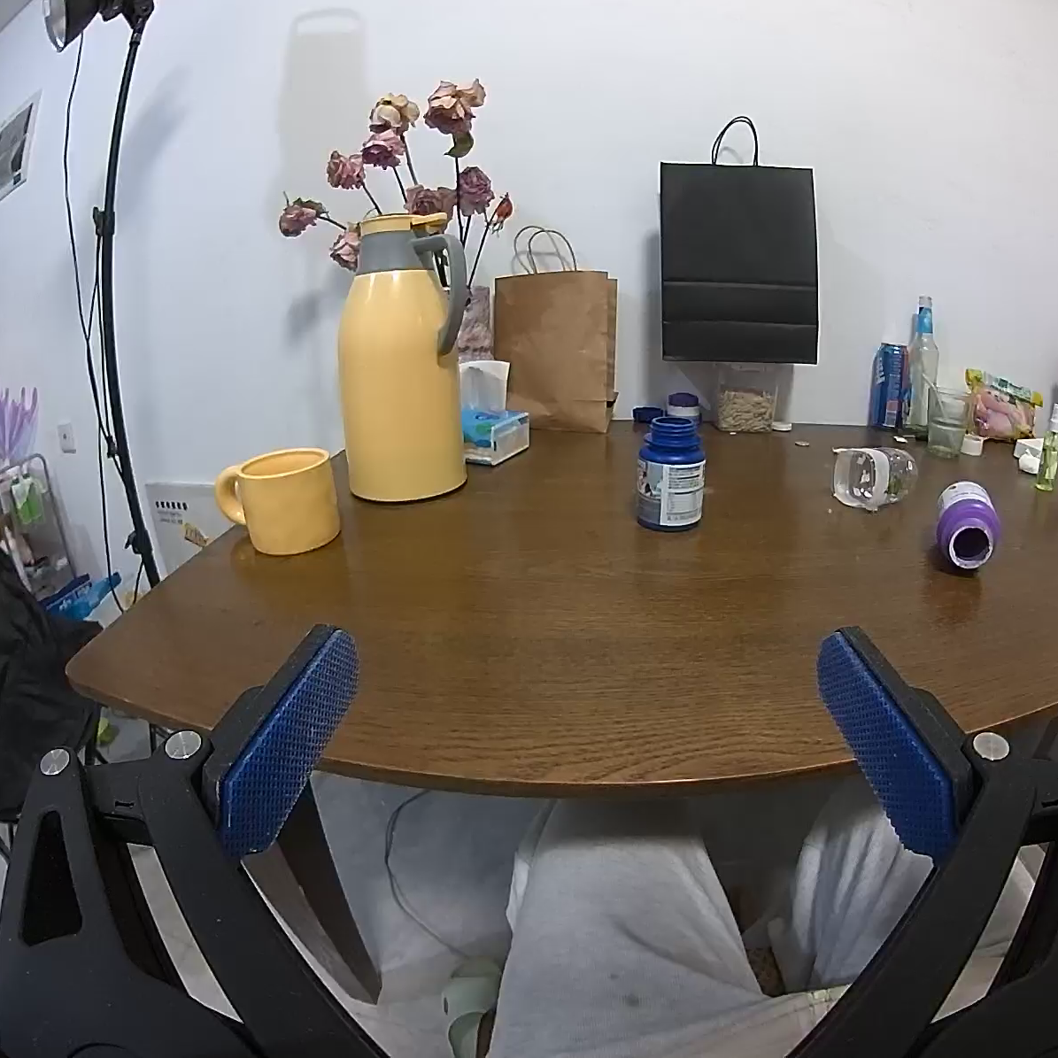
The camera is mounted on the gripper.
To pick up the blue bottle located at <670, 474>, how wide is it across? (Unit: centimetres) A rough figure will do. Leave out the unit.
6

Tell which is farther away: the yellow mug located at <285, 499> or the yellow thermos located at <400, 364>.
yellow thermos

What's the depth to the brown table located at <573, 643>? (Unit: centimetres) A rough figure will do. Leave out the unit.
33

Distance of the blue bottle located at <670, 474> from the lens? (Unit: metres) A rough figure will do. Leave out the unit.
0.48

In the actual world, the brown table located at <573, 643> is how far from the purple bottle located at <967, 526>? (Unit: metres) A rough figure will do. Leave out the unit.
0.34

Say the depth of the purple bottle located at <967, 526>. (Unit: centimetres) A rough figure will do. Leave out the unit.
38

